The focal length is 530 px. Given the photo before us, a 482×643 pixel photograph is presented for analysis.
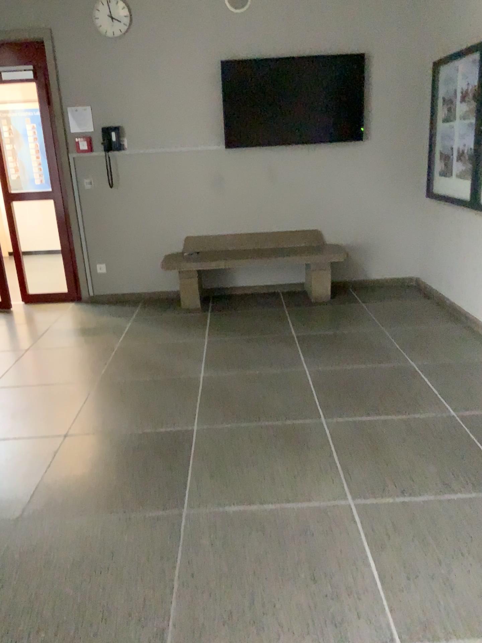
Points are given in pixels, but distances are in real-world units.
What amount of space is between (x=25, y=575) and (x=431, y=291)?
397cm

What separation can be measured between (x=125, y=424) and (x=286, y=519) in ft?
3.80

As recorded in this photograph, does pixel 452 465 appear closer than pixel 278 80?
Yes

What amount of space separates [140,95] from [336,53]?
5.94ft

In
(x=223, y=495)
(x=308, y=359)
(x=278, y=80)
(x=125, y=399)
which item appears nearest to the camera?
(x=223, y=495)

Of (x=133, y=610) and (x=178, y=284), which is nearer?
(x=133, y=610)

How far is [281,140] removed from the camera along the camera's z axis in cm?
487

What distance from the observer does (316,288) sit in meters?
4.71

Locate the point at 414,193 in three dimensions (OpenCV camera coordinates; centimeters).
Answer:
(157, -109, 481)

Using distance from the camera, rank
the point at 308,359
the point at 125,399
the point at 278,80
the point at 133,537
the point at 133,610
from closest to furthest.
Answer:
the point at 133,610
the point at 133,537
the point at 125,399
the point at 308,359
the point at 278,80

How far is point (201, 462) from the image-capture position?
253cm

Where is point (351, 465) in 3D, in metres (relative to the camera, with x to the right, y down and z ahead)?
(0.51, 0.69, 2.44)

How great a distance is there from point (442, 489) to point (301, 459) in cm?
62

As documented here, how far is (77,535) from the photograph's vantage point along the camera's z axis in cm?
208

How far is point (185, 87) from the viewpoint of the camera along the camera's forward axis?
15.9ft

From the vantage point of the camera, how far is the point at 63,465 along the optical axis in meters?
2.55

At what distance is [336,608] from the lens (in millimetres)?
1697

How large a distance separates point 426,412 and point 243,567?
145 cm

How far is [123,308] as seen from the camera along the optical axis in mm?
4992

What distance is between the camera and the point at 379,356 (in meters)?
3.63

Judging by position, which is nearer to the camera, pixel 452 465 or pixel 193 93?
pixel 452 465

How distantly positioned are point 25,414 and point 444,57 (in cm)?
402

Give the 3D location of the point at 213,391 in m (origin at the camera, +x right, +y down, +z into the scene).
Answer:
(-0.16, 0.47, 3.24)
